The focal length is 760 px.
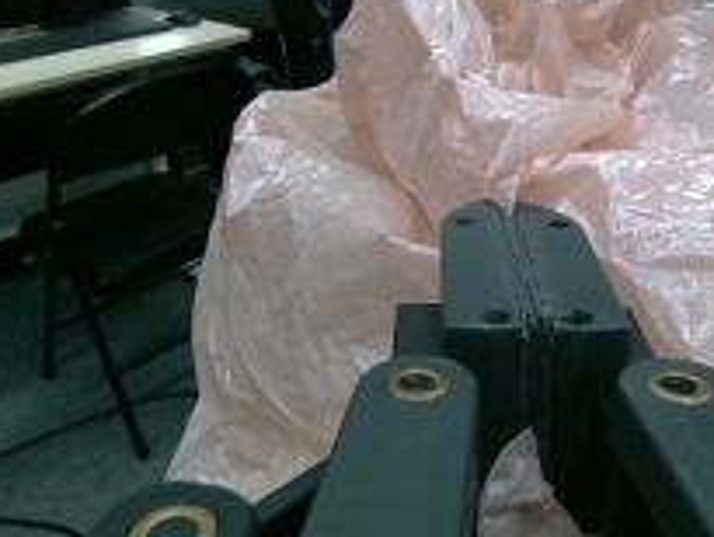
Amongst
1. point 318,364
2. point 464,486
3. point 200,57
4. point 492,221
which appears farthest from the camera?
point 200,57

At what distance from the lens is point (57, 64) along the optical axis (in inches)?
67.41

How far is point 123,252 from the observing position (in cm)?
158.2

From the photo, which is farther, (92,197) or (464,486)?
(92,197)

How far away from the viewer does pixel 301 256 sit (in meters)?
0.16

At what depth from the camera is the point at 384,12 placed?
6.86 inches

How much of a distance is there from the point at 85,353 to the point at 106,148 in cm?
76.5

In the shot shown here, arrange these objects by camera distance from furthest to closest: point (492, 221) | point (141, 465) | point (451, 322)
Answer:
point (141, 465) → point (492, 221) → point (451, 322)

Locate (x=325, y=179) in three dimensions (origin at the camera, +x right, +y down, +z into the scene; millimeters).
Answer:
(-6, -20, 168)

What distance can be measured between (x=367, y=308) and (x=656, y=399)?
0.08m

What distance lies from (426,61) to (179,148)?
149.1 cm

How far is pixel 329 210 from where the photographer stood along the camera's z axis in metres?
0.16

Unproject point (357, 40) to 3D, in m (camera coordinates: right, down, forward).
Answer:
(0.000, -0.055, 0.180)

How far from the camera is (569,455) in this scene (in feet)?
0.28

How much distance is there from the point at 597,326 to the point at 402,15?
11.1 cm

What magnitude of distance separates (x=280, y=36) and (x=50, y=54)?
3.265ft

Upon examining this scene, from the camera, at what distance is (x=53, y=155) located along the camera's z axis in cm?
138.0

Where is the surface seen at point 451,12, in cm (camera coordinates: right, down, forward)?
(2.3, -6.1, 17.6)

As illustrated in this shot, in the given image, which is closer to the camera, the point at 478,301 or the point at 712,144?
the point at 478,301

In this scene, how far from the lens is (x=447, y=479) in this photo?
63 mm

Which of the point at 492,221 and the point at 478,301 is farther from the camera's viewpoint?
the point at 492,221

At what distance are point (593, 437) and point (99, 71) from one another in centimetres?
177.4

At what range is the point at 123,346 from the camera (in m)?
2.01
